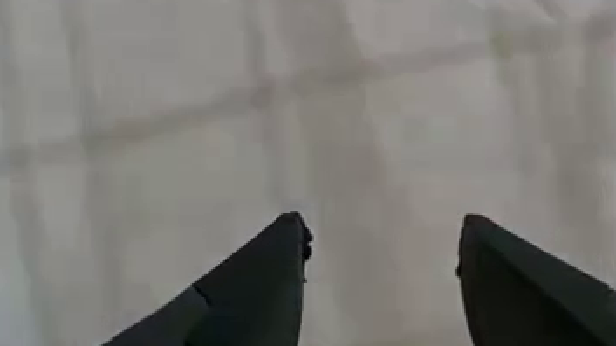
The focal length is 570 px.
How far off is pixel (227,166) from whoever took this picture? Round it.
Roughly 16 centimetres from the viewpoint.

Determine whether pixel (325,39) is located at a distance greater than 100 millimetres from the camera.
Yes.

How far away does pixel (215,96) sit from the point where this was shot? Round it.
16 centimetres from the camera.

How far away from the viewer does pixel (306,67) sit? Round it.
Approximately 16 centimetres.

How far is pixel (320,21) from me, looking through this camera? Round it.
Pixel (320,21) sits about 16 centimetres away.

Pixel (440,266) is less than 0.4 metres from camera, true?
Yes.

